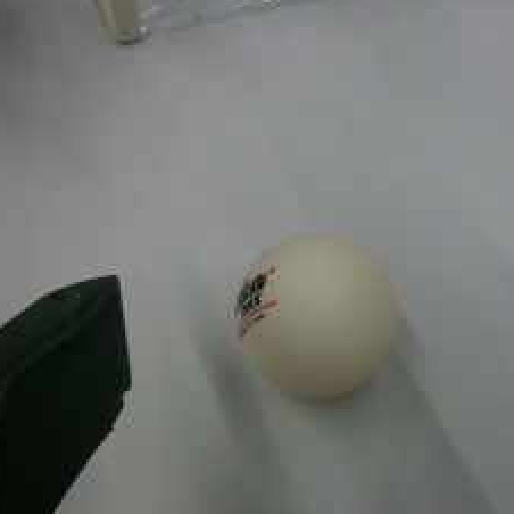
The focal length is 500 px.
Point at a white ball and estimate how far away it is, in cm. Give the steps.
Position in the image: (317, 308)
Edge pixels: (260, 257), (375, 371)
Size in pixels = √((375 − 260)² + (371 − 257)²) = 162 px
Actual size ≈ 3.7 cm
Distance = focal length × actual size ÷ size in pixels = 500 × 3.7 ÷ 162 = 11.4 cm
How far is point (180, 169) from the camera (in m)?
0.17
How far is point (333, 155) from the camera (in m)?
0.17
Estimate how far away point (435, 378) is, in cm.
13.6
